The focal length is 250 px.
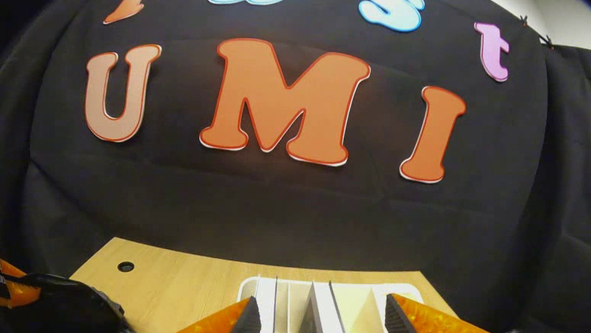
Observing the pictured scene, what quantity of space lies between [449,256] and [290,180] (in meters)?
0.633

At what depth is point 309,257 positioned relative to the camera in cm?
66.6

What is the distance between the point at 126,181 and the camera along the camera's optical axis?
1.934ft

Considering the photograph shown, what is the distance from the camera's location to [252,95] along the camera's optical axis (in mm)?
535

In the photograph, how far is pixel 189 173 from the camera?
590 mm

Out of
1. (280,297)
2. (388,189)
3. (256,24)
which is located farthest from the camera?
(388,189)

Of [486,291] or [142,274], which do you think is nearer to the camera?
[142,274]

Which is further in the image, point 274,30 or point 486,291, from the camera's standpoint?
point 486,291

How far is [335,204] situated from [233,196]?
0.267 meters

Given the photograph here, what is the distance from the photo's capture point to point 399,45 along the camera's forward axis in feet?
1.674

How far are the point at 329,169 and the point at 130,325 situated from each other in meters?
0.648

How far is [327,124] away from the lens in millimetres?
556

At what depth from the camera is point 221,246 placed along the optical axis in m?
0.662

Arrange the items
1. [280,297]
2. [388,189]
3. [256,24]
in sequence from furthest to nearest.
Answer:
[388,189]
[256,24]
[280,297]

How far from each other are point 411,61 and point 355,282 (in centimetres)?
72.3

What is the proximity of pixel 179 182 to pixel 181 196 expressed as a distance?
0.150ft

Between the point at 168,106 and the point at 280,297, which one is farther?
the point at 168,106

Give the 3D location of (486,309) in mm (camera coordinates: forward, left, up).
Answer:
(755, -1006, -807)

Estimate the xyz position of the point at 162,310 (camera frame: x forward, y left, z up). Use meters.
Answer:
(0.413, 0.328, -0.364)

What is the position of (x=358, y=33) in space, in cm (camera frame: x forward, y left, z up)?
(50.5, -14.3, 37.7)

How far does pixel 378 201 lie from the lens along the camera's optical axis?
61.5 centimetres

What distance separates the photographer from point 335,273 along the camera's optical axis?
682mm

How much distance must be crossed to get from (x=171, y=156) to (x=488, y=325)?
172.5cm
